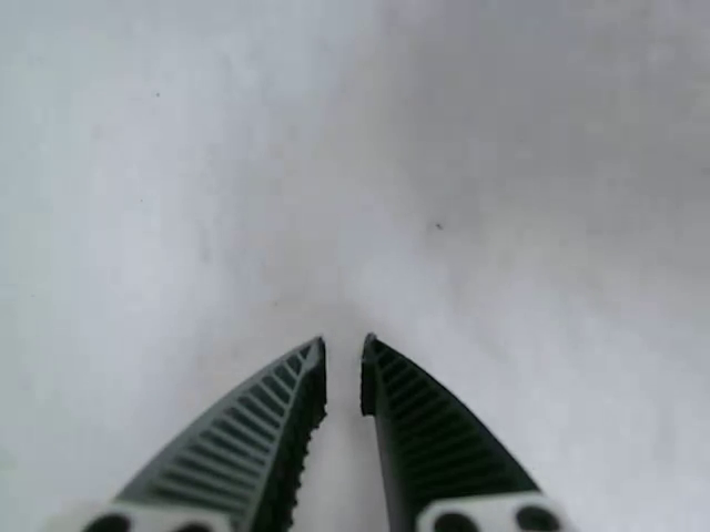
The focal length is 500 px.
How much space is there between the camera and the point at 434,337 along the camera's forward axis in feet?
0.43

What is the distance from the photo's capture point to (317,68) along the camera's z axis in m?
0.15

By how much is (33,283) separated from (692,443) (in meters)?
0.23

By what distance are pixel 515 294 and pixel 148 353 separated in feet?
0.42

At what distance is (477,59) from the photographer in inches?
5.23

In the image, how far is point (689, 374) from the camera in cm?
10.7

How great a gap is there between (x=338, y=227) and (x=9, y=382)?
16.9 centimetres

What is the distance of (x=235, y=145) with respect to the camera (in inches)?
6.60

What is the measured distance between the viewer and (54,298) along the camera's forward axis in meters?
0.20

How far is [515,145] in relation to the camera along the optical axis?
0.13 m

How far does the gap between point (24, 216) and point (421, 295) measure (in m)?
0.18

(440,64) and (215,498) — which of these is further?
(440,64)

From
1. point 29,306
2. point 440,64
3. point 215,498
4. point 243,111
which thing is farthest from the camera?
point 29,306

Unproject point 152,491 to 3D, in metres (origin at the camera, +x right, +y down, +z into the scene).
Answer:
(-0.033, 0.036, 0.081)

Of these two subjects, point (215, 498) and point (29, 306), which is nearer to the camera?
point (215, 498)

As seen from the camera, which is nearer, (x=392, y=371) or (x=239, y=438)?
(x=239, y=438)

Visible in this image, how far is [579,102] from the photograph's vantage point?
12.1 centimetres

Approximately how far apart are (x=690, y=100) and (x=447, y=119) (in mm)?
55

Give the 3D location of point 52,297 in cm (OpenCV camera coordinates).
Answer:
(-12.3, 1.2, 20.5)

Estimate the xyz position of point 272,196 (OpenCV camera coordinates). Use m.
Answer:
(-0.026, -0.023, 0.159)

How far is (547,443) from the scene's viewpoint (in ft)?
0.39

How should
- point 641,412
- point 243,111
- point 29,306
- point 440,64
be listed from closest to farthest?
point 641,412
point 440,64
point 243,111
point 29,306

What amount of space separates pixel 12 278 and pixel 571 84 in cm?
22.8
